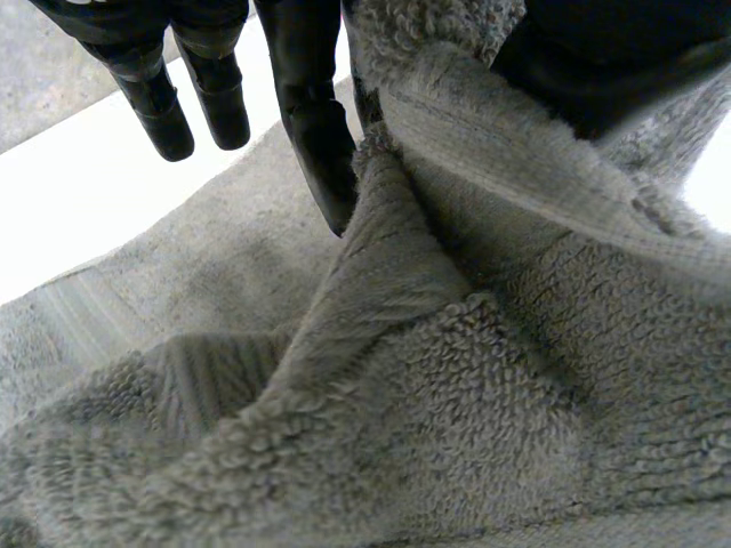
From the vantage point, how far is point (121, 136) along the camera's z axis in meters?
0.45

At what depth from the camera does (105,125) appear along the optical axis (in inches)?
19.44

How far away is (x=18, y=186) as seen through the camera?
0.43 metres

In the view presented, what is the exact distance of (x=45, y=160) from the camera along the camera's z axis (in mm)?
466

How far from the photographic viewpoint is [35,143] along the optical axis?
52.9cm

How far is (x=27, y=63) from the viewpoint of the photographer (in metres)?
0.53

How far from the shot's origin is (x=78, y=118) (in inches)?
21.75

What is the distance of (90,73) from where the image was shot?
22.65 inches

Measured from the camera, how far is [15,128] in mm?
548
